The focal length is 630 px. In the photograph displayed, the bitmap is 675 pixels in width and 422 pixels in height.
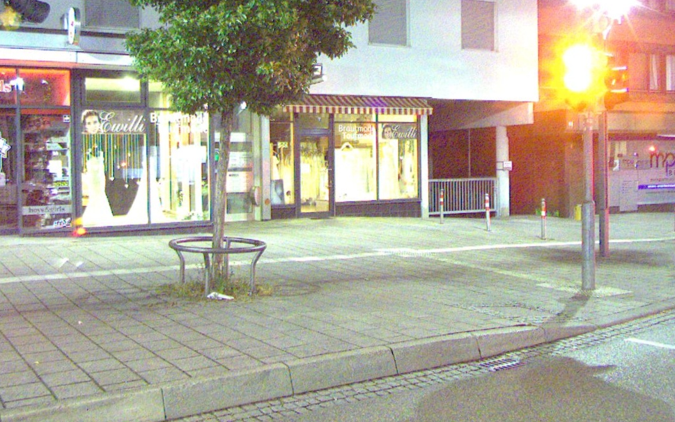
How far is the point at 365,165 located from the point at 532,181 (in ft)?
22.0

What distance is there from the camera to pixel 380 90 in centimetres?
1823

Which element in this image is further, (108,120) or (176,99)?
(108,120)

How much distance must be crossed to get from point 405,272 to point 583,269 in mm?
2378

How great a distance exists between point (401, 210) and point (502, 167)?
202 inches

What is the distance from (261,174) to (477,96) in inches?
385

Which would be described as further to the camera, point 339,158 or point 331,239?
point 339,158

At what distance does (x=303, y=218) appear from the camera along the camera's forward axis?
16.4m

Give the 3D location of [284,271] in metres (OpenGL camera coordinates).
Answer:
(-0.76, -0.81, -8.81)

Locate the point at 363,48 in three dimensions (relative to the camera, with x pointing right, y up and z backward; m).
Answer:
(0.69, 4.42, -17.83)

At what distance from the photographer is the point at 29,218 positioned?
1078 cm

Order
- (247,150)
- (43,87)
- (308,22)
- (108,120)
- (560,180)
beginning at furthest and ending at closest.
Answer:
(560,180), (247,150), (43,87), (108,120), (308,22)

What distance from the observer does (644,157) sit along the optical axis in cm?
2887

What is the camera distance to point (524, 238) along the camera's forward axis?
14.1m

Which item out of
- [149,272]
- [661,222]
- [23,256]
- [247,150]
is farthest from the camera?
[661,222]

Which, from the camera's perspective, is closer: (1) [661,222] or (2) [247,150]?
(2) [247,150]

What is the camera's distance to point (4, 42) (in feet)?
32.2

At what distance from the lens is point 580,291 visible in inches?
339

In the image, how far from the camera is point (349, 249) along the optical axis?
36.5ft

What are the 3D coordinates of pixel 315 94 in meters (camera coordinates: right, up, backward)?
(-0.63, 3.04, -17.09)

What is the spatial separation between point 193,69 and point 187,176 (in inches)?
308

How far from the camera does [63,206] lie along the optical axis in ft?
36.7

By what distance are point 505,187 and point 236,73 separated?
17524 millimetres
